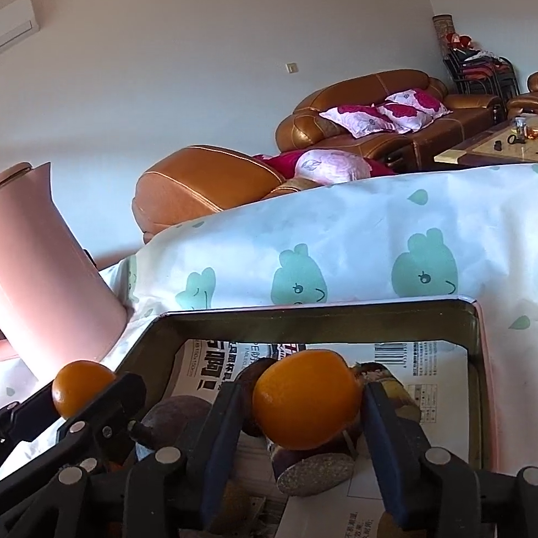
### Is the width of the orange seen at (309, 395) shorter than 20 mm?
Nope

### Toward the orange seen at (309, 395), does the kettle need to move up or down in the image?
Down

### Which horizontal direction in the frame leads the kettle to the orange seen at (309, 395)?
Right

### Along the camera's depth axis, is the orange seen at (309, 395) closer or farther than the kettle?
Closer

